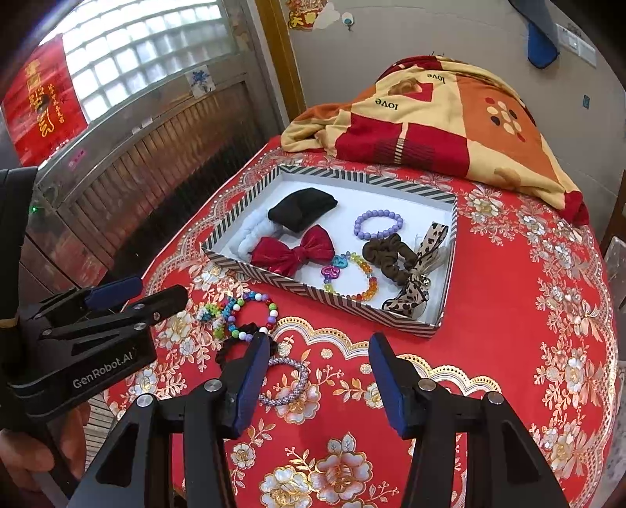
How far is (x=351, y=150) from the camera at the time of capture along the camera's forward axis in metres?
0.439

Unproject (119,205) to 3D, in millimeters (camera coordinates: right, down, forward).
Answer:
(-417, -152, 371)

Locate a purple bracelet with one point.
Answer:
(378, 229)

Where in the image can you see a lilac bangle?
[286, 381]

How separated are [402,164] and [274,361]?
1.381ft

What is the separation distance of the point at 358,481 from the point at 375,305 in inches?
7.60

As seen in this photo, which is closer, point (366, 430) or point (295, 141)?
point (366, 430)

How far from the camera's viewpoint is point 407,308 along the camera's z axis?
209 mm

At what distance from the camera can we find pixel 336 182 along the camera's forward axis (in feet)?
1.319

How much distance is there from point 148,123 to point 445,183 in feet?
2.050

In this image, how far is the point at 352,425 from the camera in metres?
0.201

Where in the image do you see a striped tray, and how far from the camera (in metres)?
(313, 292), 0.263 metres

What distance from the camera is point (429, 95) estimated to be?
0.405 metres

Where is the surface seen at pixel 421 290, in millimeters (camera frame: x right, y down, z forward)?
(101, 13, 213)

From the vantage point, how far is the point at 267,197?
425 mm

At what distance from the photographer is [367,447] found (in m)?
0.184

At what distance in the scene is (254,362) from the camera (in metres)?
0.096

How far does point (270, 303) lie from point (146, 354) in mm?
203

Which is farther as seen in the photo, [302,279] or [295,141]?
[295,141]

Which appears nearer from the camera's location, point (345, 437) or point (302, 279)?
point (345, 437)
